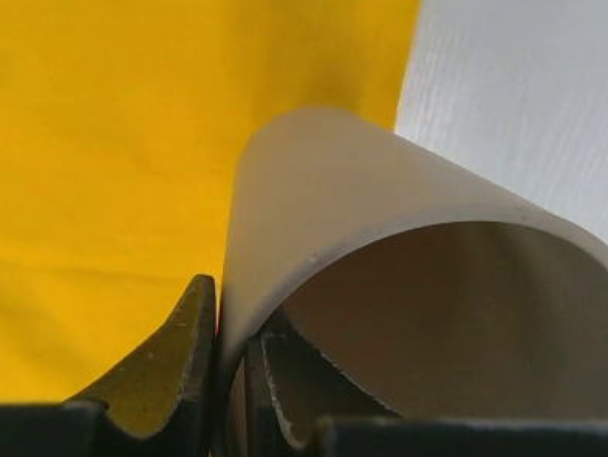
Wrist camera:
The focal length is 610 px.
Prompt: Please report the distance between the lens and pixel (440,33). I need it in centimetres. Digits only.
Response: 25

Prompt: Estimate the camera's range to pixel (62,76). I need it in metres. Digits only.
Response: 0.24

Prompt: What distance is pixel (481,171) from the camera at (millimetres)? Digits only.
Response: 276

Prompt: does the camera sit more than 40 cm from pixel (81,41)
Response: no

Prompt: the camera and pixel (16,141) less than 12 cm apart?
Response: no

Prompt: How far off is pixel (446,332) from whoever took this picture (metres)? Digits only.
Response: 0.19

